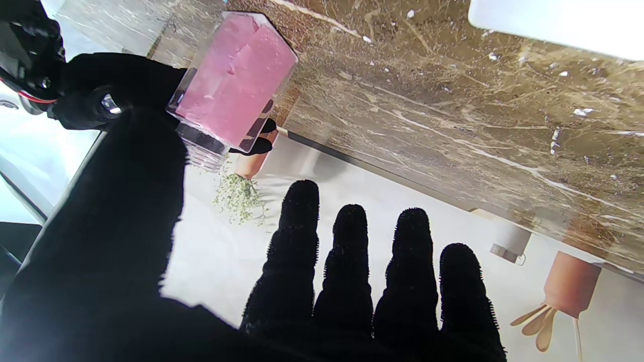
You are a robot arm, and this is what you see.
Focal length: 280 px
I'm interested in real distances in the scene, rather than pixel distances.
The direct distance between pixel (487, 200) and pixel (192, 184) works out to 76.1 cm.
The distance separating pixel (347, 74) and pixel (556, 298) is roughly 56.6 cm.
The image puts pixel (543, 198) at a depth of 29.5 cm.
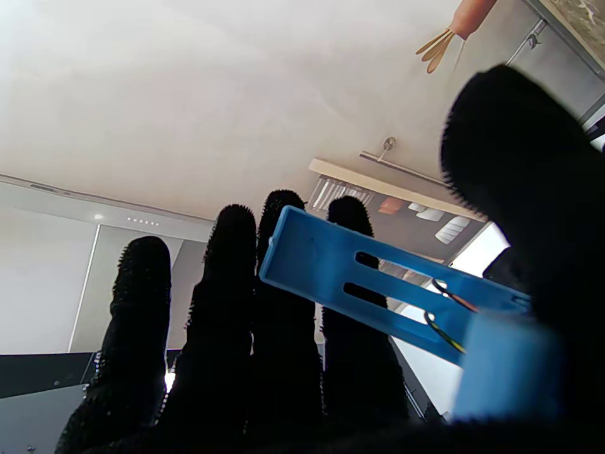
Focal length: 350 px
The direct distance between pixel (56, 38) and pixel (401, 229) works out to 81.4 cm.
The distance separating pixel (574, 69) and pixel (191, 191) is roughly 89.2 cm.
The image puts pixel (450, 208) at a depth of 94.1 cm.
